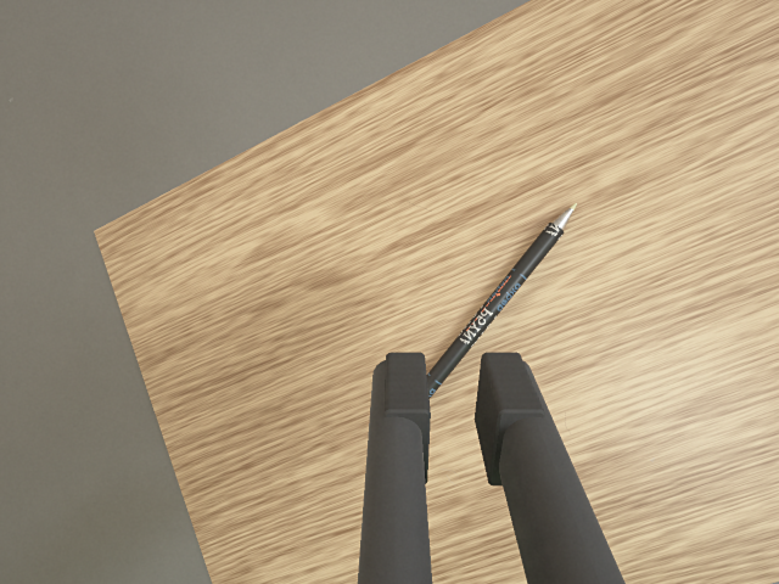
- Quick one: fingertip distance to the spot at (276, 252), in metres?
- Something like 0.146 m.
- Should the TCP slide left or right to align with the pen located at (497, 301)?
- From what I can see, right.
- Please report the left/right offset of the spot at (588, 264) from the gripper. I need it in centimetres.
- Maybe 7.4 cm to the right.
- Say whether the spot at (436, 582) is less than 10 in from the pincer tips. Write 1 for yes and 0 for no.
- 1
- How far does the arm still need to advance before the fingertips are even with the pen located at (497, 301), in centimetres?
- The pen located at (497, 301) is 8.6 cm ahead.
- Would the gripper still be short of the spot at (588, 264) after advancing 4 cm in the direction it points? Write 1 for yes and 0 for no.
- 1
